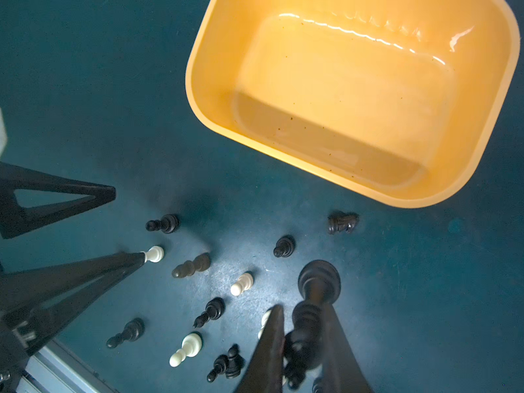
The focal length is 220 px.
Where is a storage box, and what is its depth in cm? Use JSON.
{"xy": [195, 85], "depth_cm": 19.9}
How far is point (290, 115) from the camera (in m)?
0.248
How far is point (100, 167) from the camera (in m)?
0.294
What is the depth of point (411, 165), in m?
0.223
